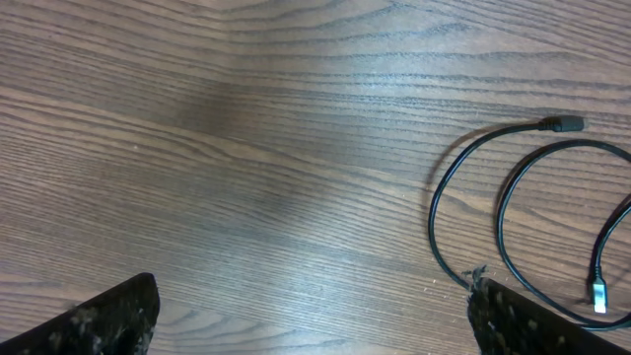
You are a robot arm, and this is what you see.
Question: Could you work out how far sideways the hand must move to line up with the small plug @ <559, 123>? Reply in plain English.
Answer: Roughly 18.7 centimetres right for the small plug @ <559, 123>.

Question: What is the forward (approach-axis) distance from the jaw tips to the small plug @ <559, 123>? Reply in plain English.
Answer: Approx. 16.8 centimetres.

